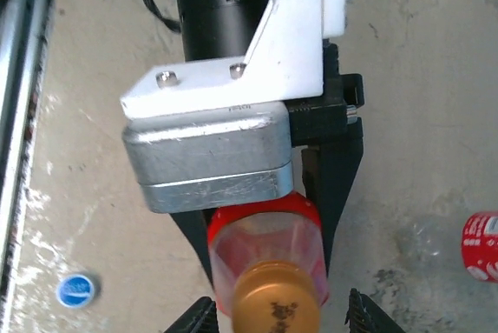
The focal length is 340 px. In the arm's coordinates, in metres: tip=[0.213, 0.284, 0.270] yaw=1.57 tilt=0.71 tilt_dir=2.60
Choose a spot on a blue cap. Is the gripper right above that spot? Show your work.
Blue cap: at (75, 292)
Going straight down, the gripper lands at: (270, 306)
Offset right in the picture ≈ -0.086 m
Offset up in the picture ≈ -0.027 m (measured parallel to the ground, though from here the point appears above the landing spot)
Picture right, in the arm's axes = (cos(yaw), sin(yaw)) = (cos(1.57), sin(1.57)) = (0.001, 1.000)
Picture up, in the arm's axes = (-sin(yaw), cos(yaw)) = (-1.000, 0.001)
Move = offset right × picture right + offset up × picture up = -0.086 × (0.001, 1.000) + (-0.027) × (-1.000, 0.001) = (0.027, -0.086) m
Goal = tip + move = (0.213, 0.284) + (0.027, -0.086) = (0.240, 0.198) m
Distance to move = √(0.027² + (-0.086)²) = 0.090 m
Lined up (within 0.02 m)? 0.090 ≥ 0.02, so no
